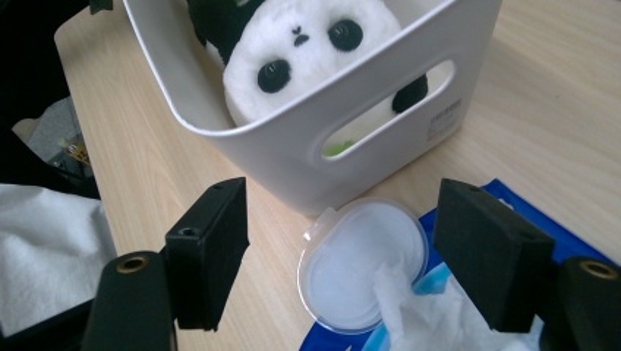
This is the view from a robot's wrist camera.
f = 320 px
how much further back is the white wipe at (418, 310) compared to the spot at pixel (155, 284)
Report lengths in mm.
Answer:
Taking the spot at pixel (155, 284) as the reference, the white wipe at (418, 310) is farther away by 112 mm.
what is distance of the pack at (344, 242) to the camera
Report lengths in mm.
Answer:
The depth of the pack at (344, 242) is 202 mm.
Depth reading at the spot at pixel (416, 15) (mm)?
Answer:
The estimated depth of the spot at pixel (416, 15) from the camera is 258 mm.
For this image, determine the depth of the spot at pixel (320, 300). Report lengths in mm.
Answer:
The camera is separated from the spot at pixel (320, 300) by 197 mm.
